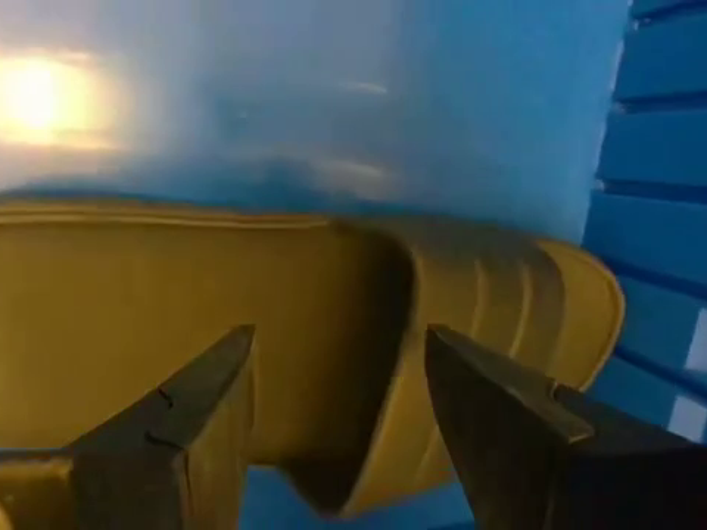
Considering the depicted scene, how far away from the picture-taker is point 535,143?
0.20 m

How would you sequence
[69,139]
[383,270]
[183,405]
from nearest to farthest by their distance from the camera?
[183,405] < [69,139] < [383,270]

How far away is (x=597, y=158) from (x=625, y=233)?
0.114 feet

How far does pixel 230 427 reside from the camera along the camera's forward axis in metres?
0.07

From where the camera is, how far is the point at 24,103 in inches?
5.16

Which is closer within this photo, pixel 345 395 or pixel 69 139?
pixel 69 139

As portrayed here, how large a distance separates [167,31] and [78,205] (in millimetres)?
59

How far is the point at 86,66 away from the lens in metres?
0.14

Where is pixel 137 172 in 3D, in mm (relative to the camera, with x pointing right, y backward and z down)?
(-69, -147, -29)

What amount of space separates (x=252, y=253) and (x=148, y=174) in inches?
1.66

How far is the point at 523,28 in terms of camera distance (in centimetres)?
18.5

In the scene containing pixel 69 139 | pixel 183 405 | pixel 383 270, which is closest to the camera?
pixel 183 405

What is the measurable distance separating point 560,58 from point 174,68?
14.6cm

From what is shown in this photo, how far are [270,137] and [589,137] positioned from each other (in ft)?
0.44

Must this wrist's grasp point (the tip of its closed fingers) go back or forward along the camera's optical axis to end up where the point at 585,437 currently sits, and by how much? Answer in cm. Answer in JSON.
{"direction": "back", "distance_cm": 4.6}

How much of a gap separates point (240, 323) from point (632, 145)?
0.17 meters

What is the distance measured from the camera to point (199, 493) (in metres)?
0.06

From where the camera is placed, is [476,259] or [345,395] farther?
[345,395]

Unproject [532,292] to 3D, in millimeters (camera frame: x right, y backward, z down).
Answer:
(54, -153, 8)

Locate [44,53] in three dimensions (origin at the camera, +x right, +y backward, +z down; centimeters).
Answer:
(-9.0, -13.0, -6.2)

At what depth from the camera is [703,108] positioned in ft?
0.57

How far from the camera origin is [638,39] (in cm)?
19.6

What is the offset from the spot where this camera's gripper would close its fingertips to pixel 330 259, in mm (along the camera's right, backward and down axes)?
(-8, -59, -20)

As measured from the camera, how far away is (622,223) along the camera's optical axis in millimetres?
200

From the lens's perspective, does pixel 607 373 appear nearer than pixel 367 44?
No

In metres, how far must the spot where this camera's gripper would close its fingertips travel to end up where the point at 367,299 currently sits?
0.06

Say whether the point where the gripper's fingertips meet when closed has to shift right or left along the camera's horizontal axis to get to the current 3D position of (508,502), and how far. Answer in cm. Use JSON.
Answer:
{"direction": "right", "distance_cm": 2.4}
